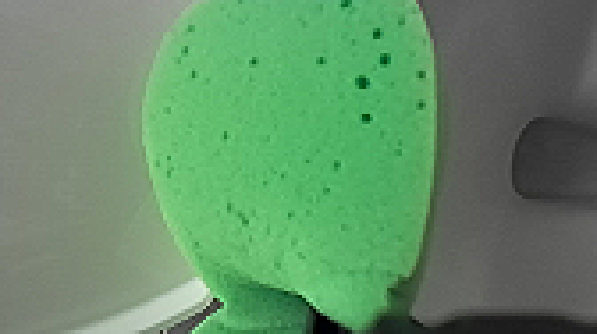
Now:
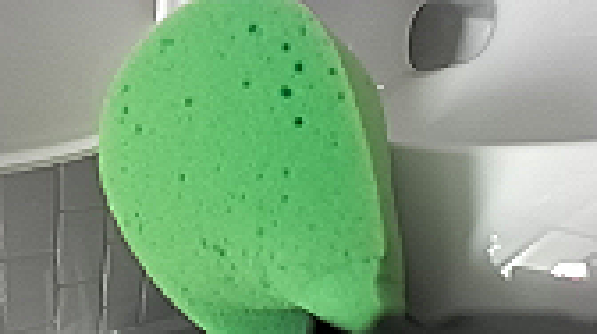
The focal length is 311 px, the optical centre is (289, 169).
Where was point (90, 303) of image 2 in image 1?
out of view
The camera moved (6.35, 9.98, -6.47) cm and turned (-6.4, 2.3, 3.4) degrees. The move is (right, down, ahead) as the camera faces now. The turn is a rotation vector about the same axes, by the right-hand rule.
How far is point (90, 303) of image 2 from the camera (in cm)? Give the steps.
In image 1: out of view, so can't triangulate
Depth ≈ 64.0 cm
